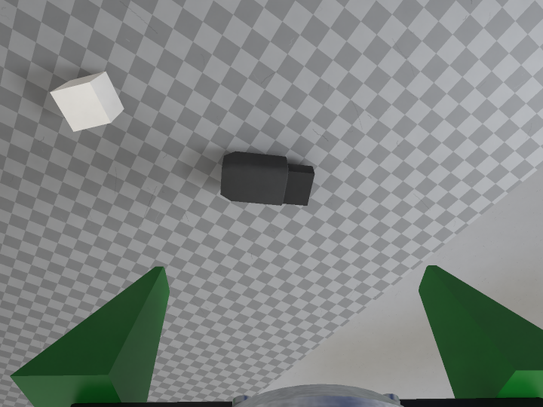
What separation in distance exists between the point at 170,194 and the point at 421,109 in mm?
147

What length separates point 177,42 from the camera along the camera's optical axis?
6.08 inches

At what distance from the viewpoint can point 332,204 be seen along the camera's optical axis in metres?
0.209

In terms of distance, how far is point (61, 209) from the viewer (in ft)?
0.672

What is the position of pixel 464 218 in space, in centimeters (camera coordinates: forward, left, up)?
(21.9, -12.5, -1.0)

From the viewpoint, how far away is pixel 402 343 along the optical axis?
184.6 centimetres

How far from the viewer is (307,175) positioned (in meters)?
0.177

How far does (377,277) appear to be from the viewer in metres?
0.248

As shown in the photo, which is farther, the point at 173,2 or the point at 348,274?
the point at 348,274

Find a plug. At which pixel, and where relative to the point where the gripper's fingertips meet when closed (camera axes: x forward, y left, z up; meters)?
(265, 179), offset (0.046, 0.013, 0.041)

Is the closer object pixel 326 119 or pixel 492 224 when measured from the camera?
pixel 326 119

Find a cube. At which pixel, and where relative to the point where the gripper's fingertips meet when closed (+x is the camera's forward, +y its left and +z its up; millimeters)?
(88, 101), offset (20, 90, 74)

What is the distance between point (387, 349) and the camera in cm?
187.5

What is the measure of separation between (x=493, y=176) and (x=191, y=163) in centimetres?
17.7

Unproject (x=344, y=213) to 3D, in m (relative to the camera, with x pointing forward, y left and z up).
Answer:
(0.213, -0.046, -0.006)

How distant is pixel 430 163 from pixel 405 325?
1.801 m

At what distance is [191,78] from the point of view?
0.164 metres

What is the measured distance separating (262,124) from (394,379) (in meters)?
2.317
